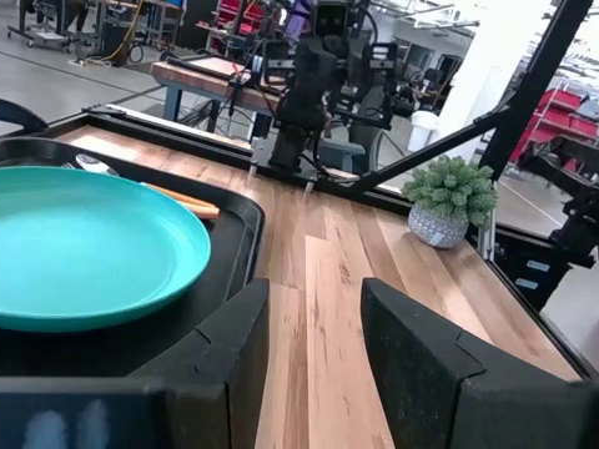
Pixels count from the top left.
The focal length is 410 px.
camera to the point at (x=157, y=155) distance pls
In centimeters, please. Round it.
around 69 cm
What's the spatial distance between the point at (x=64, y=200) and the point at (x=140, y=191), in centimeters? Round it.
around 8 cm
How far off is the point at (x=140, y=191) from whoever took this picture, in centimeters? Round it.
around 46 cm
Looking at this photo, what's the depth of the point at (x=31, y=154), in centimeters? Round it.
around 53 cm
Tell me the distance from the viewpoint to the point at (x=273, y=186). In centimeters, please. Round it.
around 72 cm
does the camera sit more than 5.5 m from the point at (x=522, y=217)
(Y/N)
N
